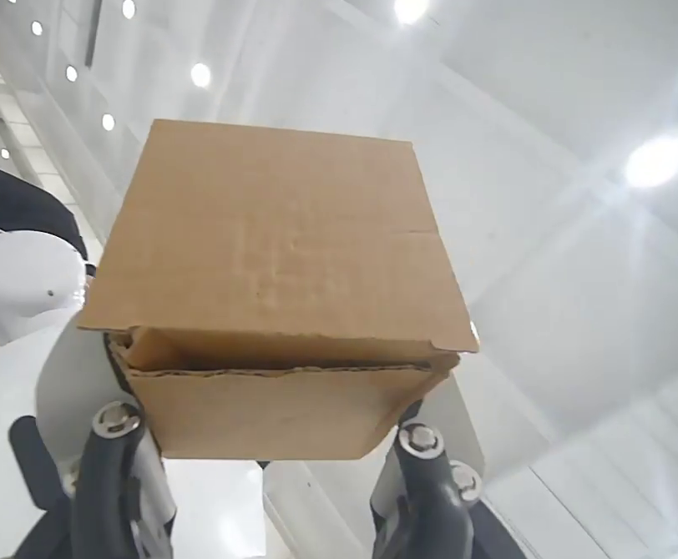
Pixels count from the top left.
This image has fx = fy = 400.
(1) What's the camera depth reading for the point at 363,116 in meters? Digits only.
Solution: 4.89
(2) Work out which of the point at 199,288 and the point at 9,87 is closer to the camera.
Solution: point at 199,288
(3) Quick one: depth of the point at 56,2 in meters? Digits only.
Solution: 6.30
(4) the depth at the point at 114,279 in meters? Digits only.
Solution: 0.08
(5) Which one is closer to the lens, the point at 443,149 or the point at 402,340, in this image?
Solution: point at 402,340
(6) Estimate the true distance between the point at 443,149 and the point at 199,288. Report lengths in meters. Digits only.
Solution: 4.68
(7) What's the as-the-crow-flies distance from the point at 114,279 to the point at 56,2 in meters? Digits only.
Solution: 9.02
